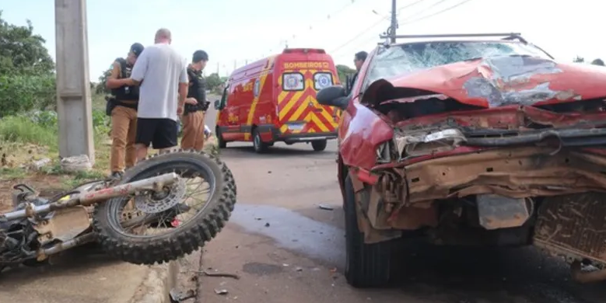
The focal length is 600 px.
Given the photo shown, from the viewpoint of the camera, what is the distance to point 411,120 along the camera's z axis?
11.4 ft

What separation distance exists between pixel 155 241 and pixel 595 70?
9.16 feet

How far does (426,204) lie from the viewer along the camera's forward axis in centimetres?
323

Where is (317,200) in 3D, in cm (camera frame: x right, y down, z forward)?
(19, 63, 767)

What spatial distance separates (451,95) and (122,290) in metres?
2.26

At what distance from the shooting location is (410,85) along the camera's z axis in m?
3.47

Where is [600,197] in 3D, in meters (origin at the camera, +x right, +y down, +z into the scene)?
(1.55, 0.24, 3.08)

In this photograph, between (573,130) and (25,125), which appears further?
(25,125)

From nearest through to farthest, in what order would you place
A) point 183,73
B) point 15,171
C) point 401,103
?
point 401,103 < point 183,73 < point 15,171

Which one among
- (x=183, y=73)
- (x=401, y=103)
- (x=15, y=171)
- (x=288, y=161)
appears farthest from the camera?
(x=288, y=161)

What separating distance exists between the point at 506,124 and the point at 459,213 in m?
0.56

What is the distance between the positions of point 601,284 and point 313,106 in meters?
10.1

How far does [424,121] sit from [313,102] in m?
10.4

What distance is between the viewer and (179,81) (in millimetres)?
6237

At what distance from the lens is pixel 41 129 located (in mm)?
13308

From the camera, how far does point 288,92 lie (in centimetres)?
1370

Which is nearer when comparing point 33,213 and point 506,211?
point 506,211

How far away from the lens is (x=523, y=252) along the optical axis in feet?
16.1

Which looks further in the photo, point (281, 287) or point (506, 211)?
point (281, 287)

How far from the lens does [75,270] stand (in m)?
3.98

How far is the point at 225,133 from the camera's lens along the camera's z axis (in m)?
16.3

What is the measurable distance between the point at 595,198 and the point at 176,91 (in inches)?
160

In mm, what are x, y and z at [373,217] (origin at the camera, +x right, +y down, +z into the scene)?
(400, 379, 3394)
